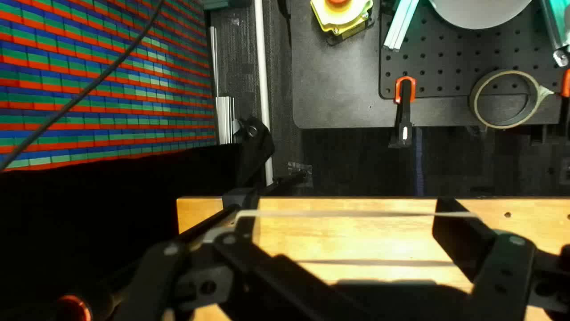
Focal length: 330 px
Input: Estimate the distance between the camera and the black bench at x=334, y=89.
Output: The depth of the black bench at x=334, y=89 is 21.8 inches.
Input: Tell me how far into the scene the tape roll at x=476, y=95 sits, measured from the camera.
Output: The range from the camera to the tape roll at x=476, y=95 is 19.2 inches.
Input: Point x=244, y=84 or the red button at x=340, y=18: which one is nearer the camera?
Output: Of point x=244, y=84 and the red button at x=340, y=18, the one in front from the camera's view is the red button at x=340, y=18.
